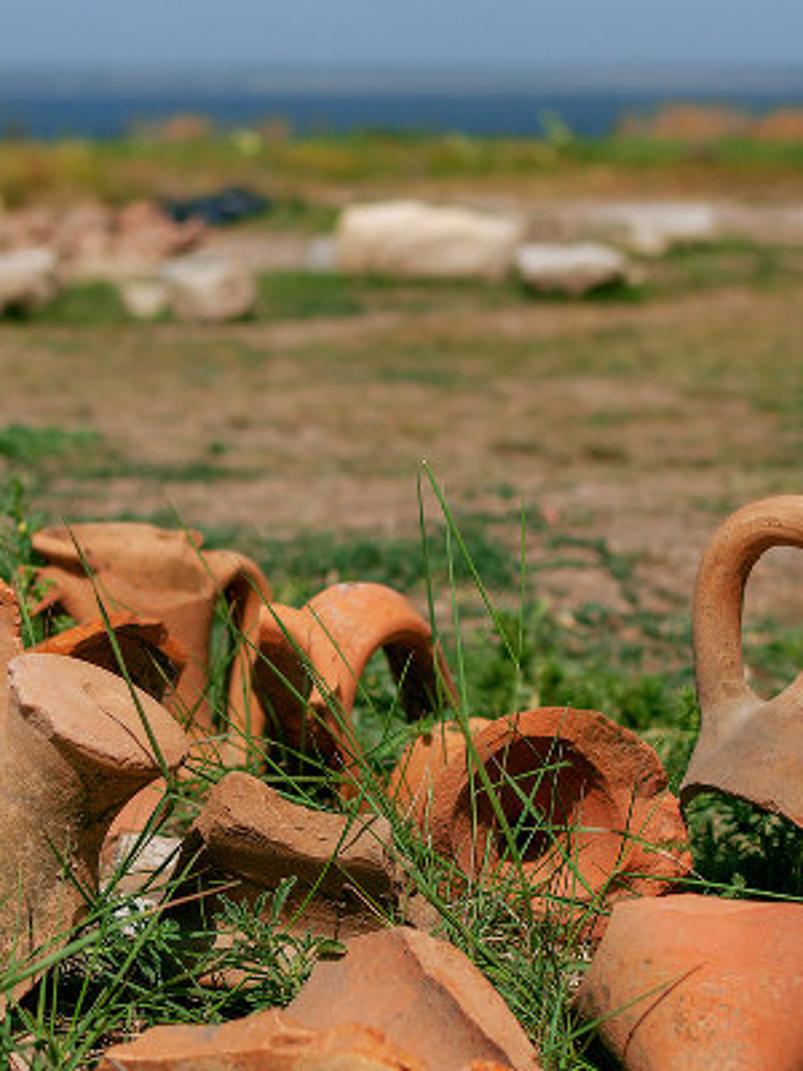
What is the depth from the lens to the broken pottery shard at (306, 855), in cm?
243.8
